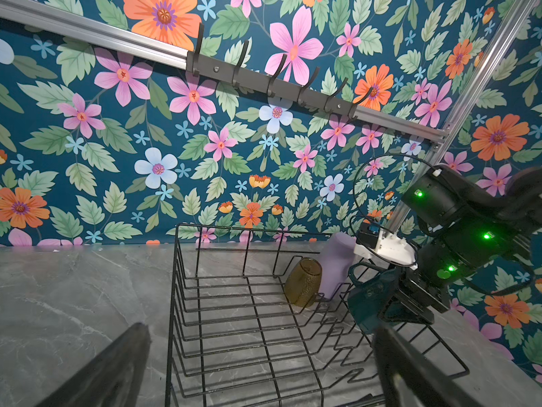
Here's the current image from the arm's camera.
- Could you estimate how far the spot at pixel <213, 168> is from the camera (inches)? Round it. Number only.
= 22
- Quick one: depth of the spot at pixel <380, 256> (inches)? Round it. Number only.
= 14
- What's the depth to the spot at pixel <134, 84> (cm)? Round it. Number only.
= 41
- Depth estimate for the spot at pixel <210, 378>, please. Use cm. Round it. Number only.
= 35
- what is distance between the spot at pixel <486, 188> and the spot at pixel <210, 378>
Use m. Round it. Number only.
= 0.85
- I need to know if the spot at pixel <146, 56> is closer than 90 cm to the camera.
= yes
